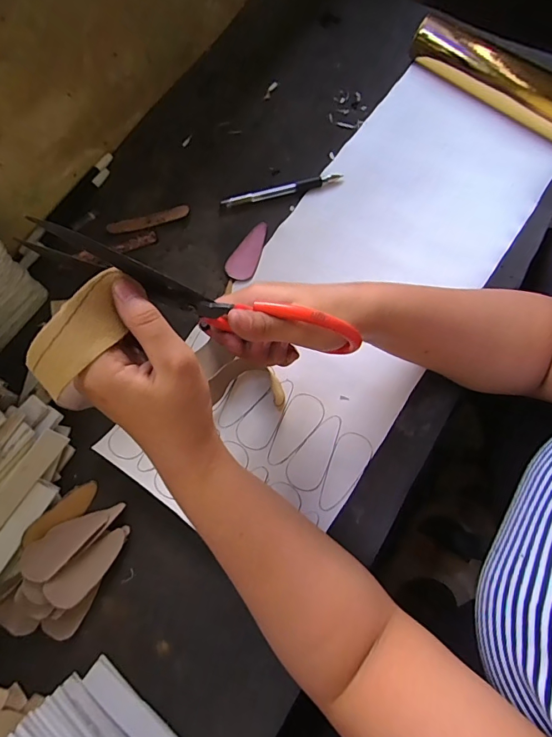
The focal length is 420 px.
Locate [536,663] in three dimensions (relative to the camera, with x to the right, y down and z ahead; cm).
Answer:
(15.0, 17.0, 24.0)

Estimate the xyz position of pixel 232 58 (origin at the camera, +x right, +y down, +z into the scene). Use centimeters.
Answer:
(-5.1, -36.7, 49.3)

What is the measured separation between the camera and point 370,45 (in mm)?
504

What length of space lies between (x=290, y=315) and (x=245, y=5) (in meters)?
0.50

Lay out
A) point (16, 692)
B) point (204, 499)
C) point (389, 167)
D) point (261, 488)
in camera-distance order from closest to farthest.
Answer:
1. point (204, 499)
2. point (261, 488)
3. point (16, 692)
4. point (389, 167)

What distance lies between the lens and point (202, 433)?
0.24 meters

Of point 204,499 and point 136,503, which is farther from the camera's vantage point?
point 136,503

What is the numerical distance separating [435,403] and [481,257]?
0.543 ft

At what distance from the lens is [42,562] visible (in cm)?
33.6

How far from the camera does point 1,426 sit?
346 mm

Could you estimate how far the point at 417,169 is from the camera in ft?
1.50

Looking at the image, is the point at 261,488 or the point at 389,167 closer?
the point at 261,488

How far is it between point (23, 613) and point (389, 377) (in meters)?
0.37

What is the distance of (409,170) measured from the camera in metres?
0.46

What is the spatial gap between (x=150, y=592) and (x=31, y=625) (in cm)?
9.5

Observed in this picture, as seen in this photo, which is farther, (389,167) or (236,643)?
(389,167)

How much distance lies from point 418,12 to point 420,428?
514 mm

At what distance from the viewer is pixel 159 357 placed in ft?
0.75

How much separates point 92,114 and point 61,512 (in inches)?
15.27

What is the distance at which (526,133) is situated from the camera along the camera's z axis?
1.531 ft

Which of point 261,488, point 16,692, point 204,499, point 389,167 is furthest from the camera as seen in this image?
point 389,167

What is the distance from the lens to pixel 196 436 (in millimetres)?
242

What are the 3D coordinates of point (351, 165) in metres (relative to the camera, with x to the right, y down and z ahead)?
(0.083, -0.221, 0.455)
